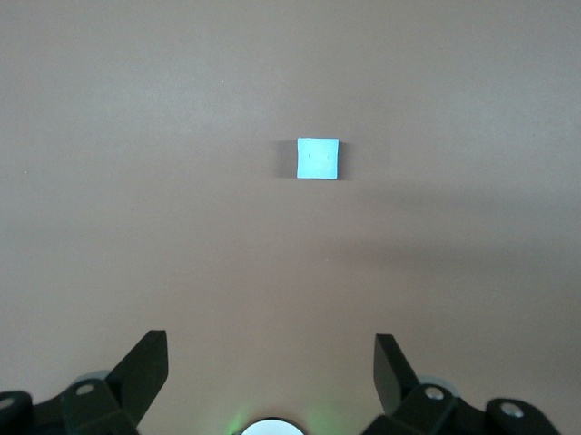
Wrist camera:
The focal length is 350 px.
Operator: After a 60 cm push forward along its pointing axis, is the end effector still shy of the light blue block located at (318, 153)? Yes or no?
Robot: No
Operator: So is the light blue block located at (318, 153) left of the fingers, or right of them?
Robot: Right!
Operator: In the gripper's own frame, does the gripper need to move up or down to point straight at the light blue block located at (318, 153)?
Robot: Up
